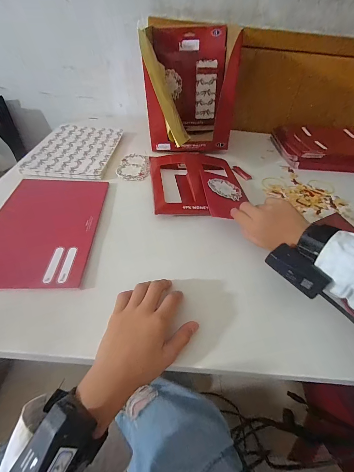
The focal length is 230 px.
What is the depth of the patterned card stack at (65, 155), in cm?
57.8
